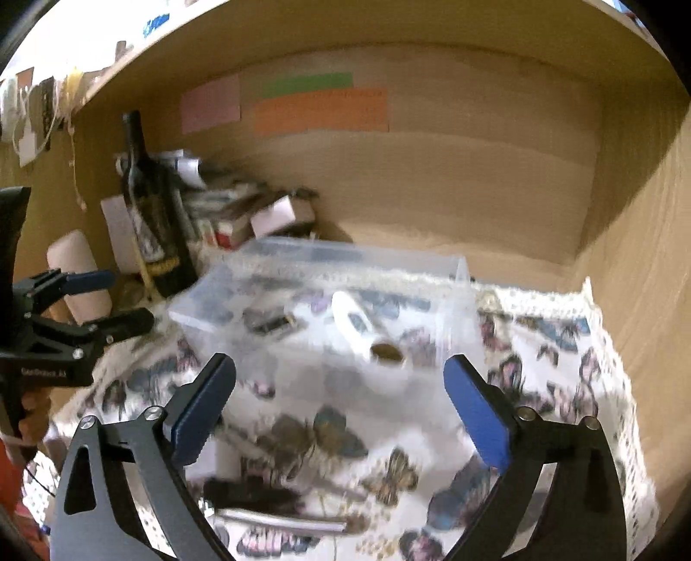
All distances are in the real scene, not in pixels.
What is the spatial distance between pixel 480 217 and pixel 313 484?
37.3cm

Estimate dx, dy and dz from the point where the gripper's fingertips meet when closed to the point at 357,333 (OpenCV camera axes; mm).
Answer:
(16, 9, 120)

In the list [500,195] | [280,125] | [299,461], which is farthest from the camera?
[280,125]

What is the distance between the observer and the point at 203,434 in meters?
0.07

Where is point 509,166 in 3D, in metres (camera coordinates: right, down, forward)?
(0.229, -0.161, 0.278)

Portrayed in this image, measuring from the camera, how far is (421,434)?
181 millimetres

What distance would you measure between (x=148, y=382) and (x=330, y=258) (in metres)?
0.26

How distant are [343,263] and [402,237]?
0.12 meters

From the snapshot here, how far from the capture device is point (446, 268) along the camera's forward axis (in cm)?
27.6

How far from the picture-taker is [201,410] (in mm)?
75

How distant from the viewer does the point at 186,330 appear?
0.692ft

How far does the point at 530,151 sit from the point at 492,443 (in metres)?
0.36

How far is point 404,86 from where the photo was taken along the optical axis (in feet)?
0.88

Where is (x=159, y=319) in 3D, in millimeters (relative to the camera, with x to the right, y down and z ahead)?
(-248, 46, 305)

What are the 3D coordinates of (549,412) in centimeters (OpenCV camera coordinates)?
(19.7, 11.9, 17.0)

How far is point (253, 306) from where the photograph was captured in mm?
326

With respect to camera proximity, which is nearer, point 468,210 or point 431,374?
point 431,374

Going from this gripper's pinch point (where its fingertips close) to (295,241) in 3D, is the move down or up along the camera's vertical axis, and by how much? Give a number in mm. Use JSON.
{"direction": "up", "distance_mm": 90}

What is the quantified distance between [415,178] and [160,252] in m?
0.37

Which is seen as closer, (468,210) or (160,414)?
(160,414)

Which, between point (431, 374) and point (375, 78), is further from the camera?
point (375, 78)

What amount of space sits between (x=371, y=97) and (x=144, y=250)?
37.8cm

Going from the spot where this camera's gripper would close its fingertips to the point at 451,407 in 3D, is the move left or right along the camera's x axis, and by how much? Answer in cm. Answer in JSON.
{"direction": "right", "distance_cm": 7.7}

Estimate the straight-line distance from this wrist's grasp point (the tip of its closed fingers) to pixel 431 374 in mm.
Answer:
59

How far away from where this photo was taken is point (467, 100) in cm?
25.1

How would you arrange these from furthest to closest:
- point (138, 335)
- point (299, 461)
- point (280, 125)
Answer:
point (280, 125), point (299, 461), point (138, 335)

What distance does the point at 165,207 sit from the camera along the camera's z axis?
299mm
